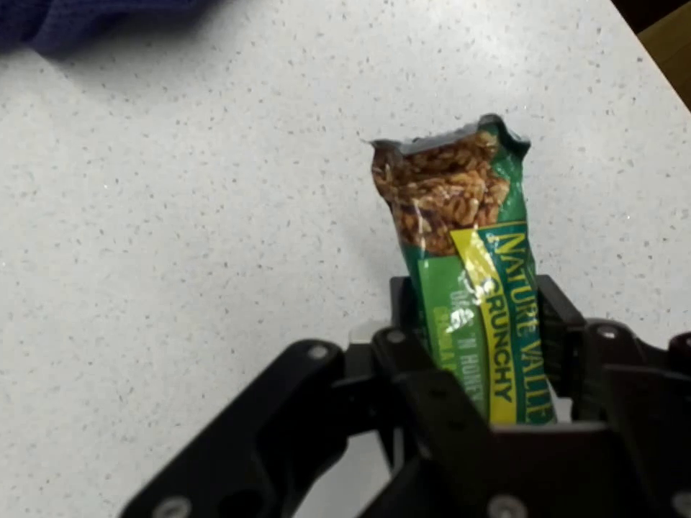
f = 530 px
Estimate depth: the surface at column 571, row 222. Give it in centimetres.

about 28.3 centimeters

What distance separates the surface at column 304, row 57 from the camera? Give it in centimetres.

about 28.9 centimeters

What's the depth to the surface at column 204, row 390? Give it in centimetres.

about 32.6 centimeters

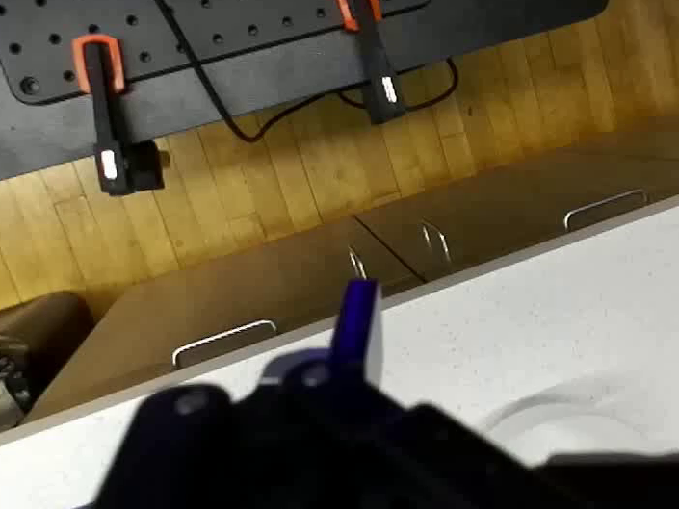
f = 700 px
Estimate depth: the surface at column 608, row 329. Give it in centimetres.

about 64.7 centimeters

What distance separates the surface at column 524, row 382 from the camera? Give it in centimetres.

about 64.9 centimeters

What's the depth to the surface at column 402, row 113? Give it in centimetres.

about 50.3 centimeters

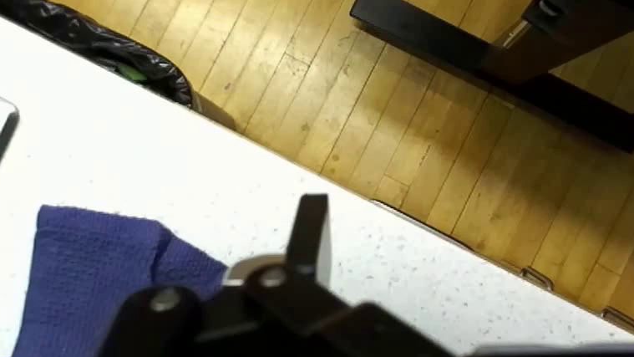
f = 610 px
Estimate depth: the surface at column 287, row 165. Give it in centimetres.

about 37.9 centimeters

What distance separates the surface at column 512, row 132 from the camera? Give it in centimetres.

about 122.2 centimeters

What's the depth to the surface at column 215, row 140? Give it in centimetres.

about 38.2 centimeters

